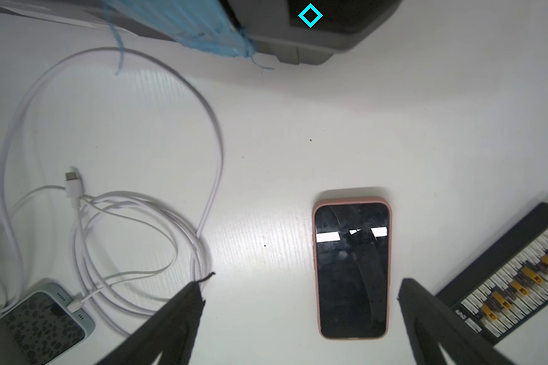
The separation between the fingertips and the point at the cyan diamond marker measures 10.4 centimetres.
